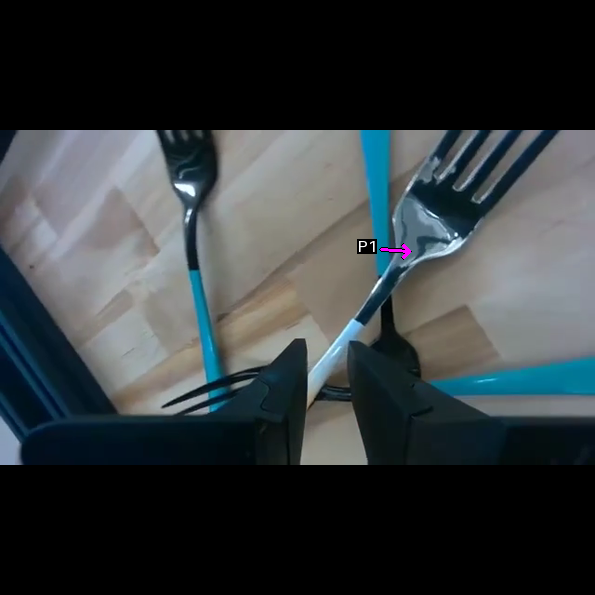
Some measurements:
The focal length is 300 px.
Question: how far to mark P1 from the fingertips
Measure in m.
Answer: Around 0.05 meters

